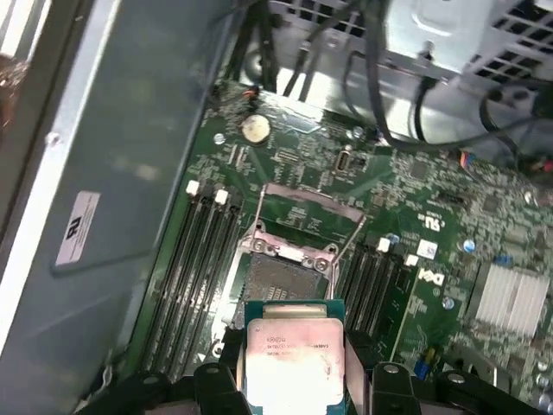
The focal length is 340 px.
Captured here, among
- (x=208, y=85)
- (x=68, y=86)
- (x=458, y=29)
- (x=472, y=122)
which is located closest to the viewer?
(x=68, y=86)

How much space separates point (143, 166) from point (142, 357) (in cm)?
14.7

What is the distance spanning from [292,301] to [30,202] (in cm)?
10.9

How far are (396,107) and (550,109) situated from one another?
9.7 centimetres

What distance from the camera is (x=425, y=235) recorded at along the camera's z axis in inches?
9.87

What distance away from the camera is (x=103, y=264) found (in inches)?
6.77

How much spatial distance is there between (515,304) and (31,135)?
0.30 metres

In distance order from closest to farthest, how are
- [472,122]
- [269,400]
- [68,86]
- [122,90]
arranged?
[68,86]
[122,90]
[269,400]
[472,122]

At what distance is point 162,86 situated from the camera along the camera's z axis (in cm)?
16.9

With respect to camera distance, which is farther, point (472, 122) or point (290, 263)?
point (472, 122)

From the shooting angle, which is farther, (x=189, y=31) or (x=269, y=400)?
(x=189, y=31)

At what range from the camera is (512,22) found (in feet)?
0.65

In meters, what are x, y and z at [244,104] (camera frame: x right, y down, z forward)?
(-0.023, -0.080, 0.251)

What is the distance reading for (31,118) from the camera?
0.325 ft

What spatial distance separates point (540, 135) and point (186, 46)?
0.27m

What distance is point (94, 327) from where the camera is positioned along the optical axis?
0.19 metres

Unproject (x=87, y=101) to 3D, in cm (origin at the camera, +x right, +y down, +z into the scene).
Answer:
(-5.7, -3.4, 10.3)

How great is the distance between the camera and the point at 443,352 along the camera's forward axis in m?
0.25

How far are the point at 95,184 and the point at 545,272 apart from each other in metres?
0.30

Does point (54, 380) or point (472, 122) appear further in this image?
point (472, 122)

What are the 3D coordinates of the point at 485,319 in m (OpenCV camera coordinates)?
(0.150, 0.076, 0.241)

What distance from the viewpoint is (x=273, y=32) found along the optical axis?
0.881ft

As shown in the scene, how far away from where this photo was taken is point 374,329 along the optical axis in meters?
0.25
